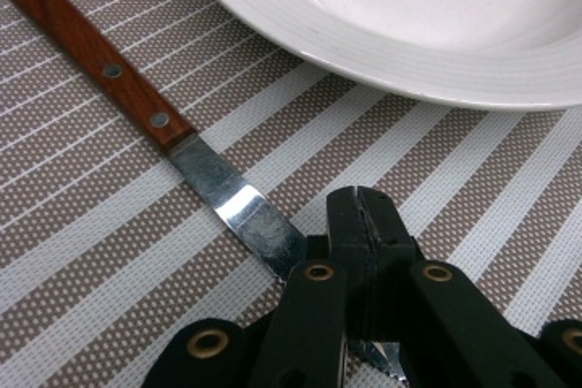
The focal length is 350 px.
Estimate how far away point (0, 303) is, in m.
0.096
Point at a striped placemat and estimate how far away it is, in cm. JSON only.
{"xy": [526, 191], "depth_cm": 12.6}
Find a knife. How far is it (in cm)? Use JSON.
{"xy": [264, 230], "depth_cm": 11.0}
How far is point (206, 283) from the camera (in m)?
0.103
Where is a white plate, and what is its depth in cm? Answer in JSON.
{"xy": [550, 60], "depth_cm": 11.3}
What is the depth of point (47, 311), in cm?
9.6
